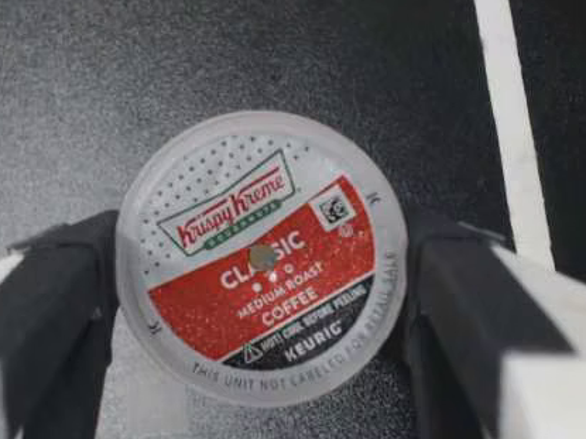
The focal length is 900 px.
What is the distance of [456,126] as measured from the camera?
0.24 metres

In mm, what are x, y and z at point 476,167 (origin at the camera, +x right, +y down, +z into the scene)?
(48, -14, 240)

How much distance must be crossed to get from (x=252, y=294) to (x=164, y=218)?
0.02 meters

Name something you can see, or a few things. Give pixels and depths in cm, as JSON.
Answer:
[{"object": "capsule", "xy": [261, 257], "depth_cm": 12.1}]

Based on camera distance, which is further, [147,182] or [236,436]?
[236,436]

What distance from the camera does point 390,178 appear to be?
0.24m

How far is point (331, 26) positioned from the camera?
259 mm

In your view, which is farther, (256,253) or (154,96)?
(154,96)

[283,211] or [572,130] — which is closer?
[283,211]

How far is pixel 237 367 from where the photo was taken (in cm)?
12.2

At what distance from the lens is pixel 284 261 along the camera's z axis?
0.12m

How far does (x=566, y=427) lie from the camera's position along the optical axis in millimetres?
63

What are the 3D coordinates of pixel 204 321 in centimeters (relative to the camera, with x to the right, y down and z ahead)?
(-1.2, 1.4, 12.1)

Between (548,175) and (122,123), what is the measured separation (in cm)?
12.1

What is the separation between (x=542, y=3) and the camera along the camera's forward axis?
24.8cm

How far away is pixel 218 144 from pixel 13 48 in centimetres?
18.3

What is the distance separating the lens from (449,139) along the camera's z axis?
244 millimetres

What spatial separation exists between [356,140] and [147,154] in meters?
0.06
